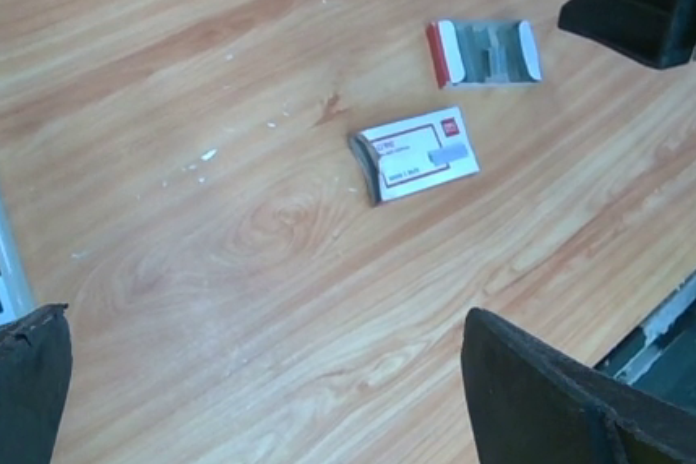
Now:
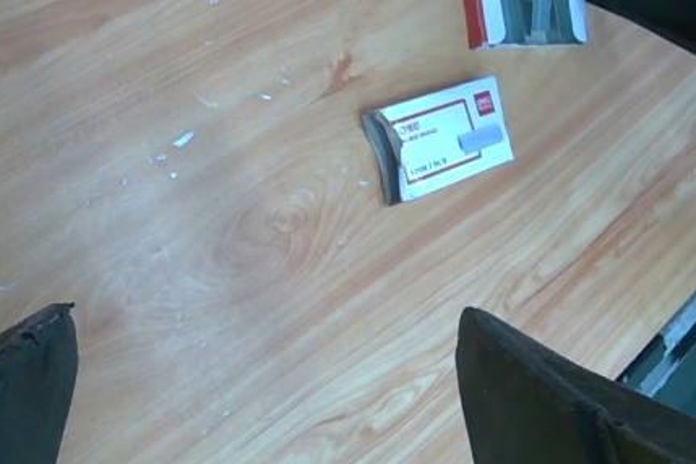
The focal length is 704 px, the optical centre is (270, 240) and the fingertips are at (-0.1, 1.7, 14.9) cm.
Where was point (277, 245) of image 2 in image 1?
[282, 233]
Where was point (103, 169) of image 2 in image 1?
[149, 174]
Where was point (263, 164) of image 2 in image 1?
[270, 173]
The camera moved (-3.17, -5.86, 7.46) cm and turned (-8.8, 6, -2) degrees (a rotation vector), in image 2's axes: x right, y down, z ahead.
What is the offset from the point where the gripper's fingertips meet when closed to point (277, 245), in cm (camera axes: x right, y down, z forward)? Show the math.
In image 1: (282, 233)
Lens distortion: small
Without the rotation = (282, 233) rotated by (8.8, -6, 2) degrees = (210, 123)
Shift in y = 123 − 245 = -122 px
Pixels from centre = 123 − 240 = -117 px
Depth = (focal length × move down − pixels from centre × move ahead) / shift = (704 × (-5.86) − (-117) × 7.46) / (-122) = (-4125.44 − (-872.82)) / (-122) = -3252.62 / (-122) = 26.7 cm
Right of the camera = (x − centre x) × depth / focal length = (277 − 270) × 26.7 / 704 = 0.3 cm
Down from the camera = (y − centre y) × depth / focal length = (245 − 240) × 26.7 / 704 = 0.2 cm
From the fingertips = (right, down, depth) − fingertips = (0.3, 0.2, 26.7) − (-0.1, 1.7, 14.9) = (0.4, -1.5, 11.8) cm
Is that point where the fingertips would close? no
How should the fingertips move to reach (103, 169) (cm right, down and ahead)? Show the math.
In image 1: (149, 174)
Lens distortion: small
Without the rotation = (149, 174) rotated by (8.8, -6, 2) degrees = (71, 54)
Shift in y = 54 − 169 = -115 px
Pixels from centre = 54 − 240 = -186 px
Depth = (focal length × move down − pixels from centre × move ahead) / shift = (704 × (-5.86) − (-186) × 7.46) / (-115) = (-4125.44 − (-1387.56)) / (-115) = -2737.88 / (-115) = 23.8 cm
Right of the camera = (x − centre x) × depth / focal length = (103 − 270) × 23.8 / 704 = -5.6 cm
Down from the camera = (y − centre y) × depth / focal length = (169 − 240) × 23.8 / 704 = -2.4 cm
From the fingertips = (right, down, depth) − fingertips = (-5.6, -2.4, 23.8) − (-0.1, 1.7, 14.9) = (-5.5, -4.1, 8.9) cm
Is that point where the fingertips would close? no
